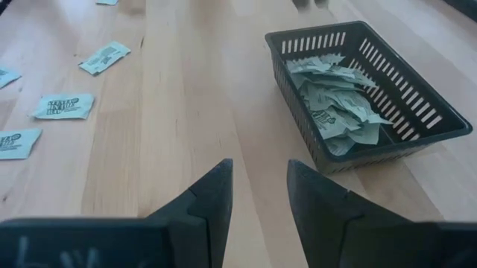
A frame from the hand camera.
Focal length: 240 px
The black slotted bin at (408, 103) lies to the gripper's right.
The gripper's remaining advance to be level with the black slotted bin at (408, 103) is 0.11 m.
